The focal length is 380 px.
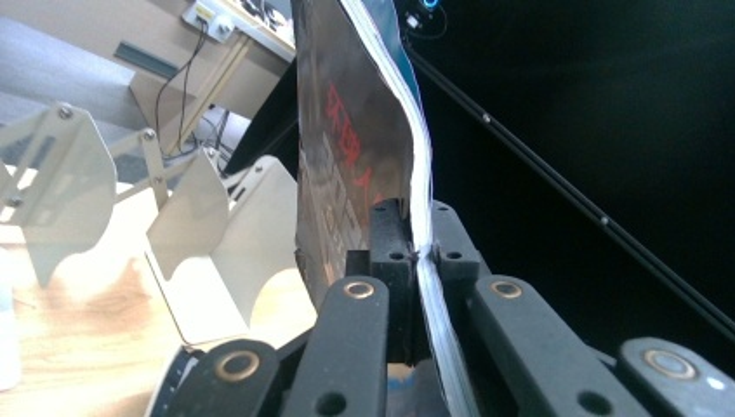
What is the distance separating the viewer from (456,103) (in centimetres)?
134.2

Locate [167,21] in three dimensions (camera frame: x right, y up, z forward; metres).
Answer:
(-0.722, 0.676, 1.347)

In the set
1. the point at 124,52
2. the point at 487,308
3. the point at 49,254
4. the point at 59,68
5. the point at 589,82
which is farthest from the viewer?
the point at 59,68

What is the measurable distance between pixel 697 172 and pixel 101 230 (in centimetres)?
126.9

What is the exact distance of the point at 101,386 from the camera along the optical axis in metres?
0.308

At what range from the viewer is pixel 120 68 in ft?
6.627

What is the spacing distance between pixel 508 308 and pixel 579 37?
4.588ft

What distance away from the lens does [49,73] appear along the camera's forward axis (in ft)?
5.142

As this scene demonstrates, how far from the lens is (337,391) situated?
4.9 cm

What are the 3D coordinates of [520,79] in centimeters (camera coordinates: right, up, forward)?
(51.3, 43.5, 125.4)

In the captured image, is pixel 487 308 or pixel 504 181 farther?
pixel 504 181

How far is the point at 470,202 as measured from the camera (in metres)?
1.294

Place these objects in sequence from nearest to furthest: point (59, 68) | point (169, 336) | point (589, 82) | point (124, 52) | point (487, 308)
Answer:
1. point (487, 308)
2. point (169, 336)
3. point (589, 82)
4. point (124, 52)
5. point (59, 68)

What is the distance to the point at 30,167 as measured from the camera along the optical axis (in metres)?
0.307

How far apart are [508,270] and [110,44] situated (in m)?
1.561

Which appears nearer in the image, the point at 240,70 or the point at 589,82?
the point at 589,82

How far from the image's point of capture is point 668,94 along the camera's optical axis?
1.019 m

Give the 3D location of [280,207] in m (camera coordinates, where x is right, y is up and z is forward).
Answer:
(-0.107, 0.001, 0.463)

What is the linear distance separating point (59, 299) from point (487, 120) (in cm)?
119.9

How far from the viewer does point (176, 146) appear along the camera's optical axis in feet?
5.737

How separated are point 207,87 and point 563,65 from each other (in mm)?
1398

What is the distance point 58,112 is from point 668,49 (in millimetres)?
1358

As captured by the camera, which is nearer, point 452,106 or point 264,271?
point 264,271
